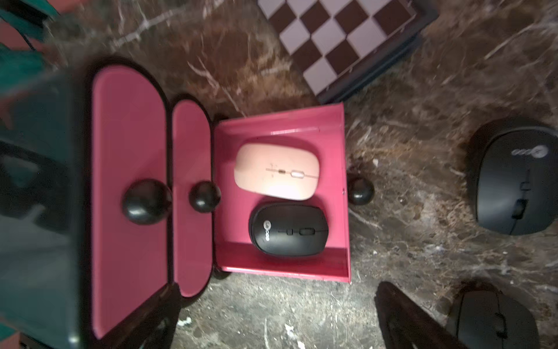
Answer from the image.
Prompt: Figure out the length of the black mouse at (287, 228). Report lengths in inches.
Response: Approximately 3.7 inches.

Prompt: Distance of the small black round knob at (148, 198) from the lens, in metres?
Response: It's about 0.131 metres away.

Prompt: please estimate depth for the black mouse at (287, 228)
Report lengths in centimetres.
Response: It's about 22.5 centimetres away.

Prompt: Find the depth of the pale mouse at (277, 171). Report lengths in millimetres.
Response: Approximately 232 millimetres.

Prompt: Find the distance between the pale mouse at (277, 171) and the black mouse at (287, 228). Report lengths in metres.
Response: Roughly 0.063 metres.

